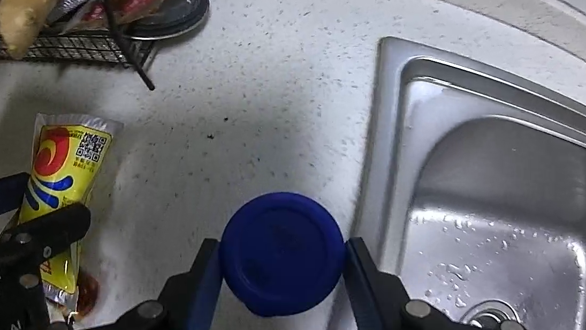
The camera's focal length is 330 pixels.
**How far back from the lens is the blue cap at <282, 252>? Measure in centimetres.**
~10.4 cm

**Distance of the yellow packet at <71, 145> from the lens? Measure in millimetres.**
~129 mm

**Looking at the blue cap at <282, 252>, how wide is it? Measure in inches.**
~1.6 in

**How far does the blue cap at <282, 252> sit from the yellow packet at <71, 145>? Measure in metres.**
~0.108 m

